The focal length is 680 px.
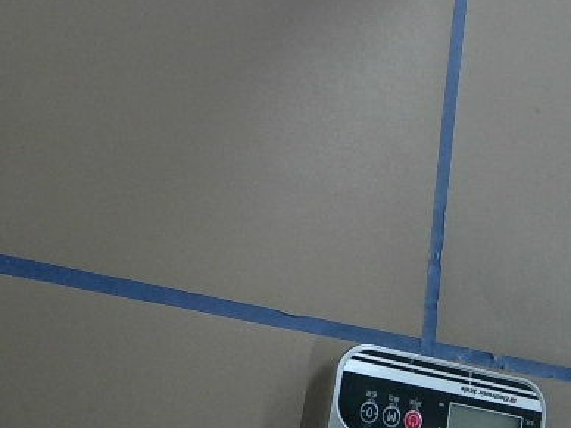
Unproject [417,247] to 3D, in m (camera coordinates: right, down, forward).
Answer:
(0.086, 0.022, 0.449)

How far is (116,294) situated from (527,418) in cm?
26.6

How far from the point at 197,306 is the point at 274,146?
111mm

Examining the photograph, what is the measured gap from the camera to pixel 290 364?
1.323 feet

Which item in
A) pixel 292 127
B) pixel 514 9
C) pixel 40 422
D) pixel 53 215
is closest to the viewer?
pixel 40 422

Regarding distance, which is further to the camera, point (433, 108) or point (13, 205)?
point (433, 108)

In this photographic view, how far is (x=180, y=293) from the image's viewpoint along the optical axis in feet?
1.275

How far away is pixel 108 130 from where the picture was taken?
39.2 cm

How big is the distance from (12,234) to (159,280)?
8.2 cm

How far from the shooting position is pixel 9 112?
37.5 cm

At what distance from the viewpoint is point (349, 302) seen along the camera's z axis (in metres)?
0.424

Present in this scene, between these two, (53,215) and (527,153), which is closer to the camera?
(53,215)

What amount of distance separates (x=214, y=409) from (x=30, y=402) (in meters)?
0.098

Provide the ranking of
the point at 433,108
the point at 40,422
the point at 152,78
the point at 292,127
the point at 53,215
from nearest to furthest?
the point at 40,422, the point at 53,215, the point at 152,78, the point at 292,127, the point at 433,108

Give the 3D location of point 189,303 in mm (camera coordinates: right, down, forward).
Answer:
(-55, 51, 389)

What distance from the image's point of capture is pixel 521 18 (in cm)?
51.7

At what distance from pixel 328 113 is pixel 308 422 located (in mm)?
194

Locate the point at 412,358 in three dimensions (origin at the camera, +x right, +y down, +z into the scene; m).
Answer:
(0.077, 0.087, 0.413)

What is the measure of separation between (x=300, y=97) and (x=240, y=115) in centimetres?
4.3

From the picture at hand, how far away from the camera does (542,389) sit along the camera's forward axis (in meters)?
0.462

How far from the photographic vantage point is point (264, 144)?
424 mm

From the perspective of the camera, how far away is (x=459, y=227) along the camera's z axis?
18.24 inches

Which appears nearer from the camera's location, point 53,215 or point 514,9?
point 53,215
